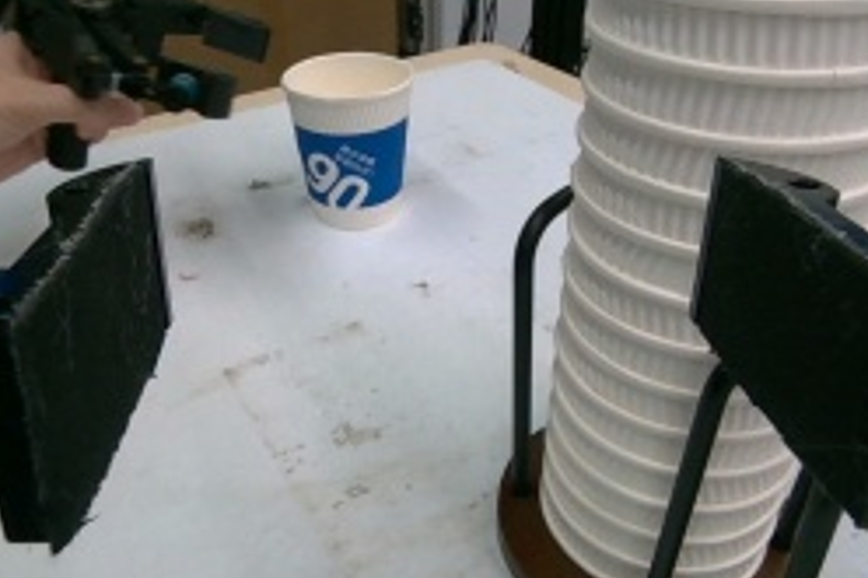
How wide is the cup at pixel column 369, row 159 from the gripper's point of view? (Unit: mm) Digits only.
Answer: 62
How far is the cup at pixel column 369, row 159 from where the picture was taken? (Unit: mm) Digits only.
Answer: 449
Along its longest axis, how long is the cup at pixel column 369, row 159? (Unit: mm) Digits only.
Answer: 111
